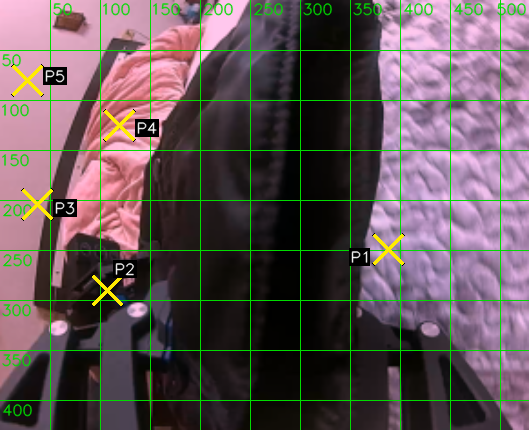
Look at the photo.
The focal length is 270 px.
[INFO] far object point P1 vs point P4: point P4
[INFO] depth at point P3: 117 cm
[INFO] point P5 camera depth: 116 cm
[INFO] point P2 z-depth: 29 cm
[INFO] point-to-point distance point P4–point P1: 119 cm
